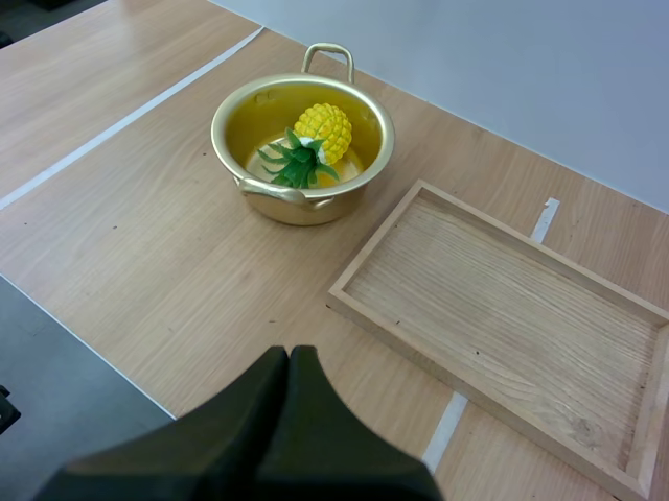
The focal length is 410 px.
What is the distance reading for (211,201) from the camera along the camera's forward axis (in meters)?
0.406

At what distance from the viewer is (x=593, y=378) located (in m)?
0.327

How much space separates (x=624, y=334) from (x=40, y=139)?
2.003 feet

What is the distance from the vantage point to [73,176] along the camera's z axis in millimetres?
410

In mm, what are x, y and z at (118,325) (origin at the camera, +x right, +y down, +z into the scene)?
(-180, 58, 331)

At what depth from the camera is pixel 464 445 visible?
30.1cm

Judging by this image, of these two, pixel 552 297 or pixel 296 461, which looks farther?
pixel 552 297

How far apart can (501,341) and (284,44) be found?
1.567 ft

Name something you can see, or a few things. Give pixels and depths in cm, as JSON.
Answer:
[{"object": "table", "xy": [158, 251], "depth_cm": 37.1}, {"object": "pot", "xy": [303, 206], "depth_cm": 33.2}, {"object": "tray", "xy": [502, 303], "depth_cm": 35.8}, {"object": "pineapple", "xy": [325, 126], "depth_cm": 39.3}]

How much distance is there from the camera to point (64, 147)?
430mm

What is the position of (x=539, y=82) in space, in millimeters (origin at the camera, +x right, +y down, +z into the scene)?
(213, -181, 422)

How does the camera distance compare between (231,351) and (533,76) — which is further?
(533,76)

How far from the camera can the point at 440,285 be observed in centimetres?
36.3

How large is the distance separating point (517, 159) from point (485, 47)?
129 mm

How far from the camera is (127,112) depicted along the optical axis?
1.530ft

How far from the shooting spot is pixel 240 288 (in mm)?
357

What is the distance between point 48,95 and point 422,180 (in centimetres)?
44.6

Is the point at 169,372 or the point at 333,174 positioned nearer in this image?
the point at 169,372
